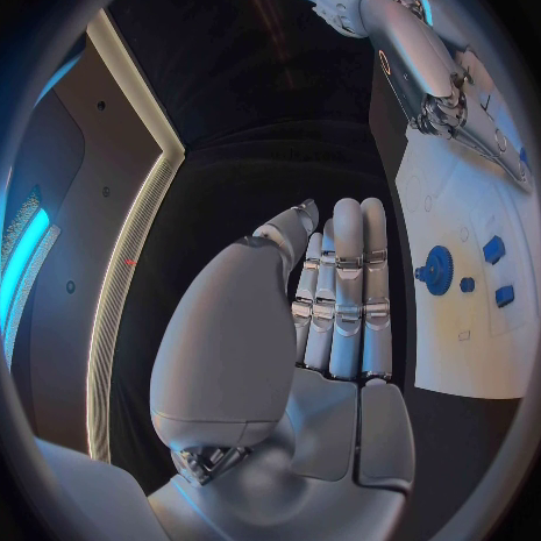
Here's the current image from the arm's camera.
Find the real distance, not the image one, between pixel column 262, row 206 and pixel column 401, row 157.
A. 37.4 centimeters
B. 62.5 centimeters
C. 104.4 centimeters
B. 62.5 centimeters
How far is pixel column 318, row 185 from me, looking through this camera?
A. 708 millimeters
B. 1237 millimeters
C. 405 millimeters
A. 708 millimeters
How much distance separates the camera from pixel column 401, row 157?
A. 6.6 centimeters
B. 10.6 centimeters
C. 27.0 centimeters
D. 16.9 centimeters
C. 27.0 centimeters
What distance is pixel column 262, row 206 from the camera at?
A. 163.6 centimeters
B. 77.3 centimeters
B. 77.3 centimeters
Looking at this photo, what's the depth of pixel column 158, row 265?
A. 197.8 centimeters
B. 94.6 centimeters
B. 94.6 centimeters
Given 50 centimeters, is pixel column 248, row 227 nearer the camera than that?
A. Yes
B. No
B. No
